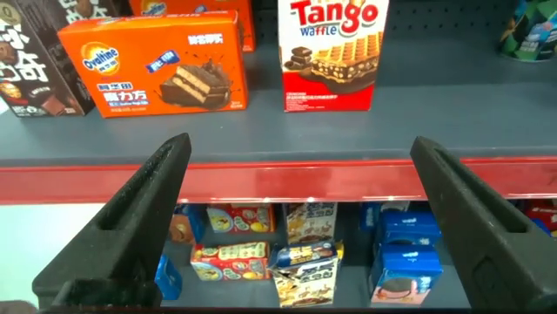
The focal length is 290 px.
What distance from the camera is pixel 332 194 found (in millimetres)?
280

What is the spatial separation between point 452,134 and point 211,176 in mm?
246

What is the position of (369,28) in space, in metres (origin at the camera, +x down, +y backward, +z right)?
(-0.125, -0.264, 0.086)

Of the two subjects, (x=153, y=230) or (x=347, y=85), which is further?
(x=347, y=85)

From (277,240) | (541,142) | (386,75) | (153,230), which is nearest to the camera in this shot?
(153,230)

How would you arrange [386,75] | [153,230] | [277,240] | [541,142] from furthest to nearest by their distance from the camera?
[277,240], [386,75], [541,142], [153,230]

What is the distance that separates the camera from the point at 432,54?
42.8 cm

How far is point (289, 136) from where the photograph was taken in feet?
0.96

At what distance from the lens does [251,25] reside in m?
0.43

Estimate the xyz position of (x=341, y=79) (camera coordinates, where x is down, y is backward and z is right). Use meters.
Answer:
(-0.085, -0.297, 0.067)

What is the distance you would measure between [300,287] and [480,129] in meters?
0.39

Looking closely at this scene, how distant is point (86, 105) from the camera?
0.35 meters

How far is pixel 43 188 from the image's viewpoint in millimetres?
308

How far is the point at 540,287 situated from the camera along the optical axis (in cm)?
6.2

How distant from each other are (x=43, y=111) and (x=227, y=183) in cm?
26.8

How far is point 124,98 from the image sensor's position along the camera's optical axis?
0.32m

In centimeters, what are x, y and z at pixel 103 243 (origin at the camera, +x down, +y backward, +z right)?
(2.1, -7.2, -4.4)

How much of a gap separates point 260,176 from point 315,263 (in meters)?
0.27

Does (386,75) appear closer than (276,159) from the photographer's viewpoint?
No

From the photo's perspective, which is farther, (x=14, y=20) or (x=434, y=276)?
(x=434, y=276)

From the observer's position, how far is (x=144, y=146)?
0.978ft

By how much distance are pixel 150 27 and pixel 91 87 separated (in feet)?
0.35

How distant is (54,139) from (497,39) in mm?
644
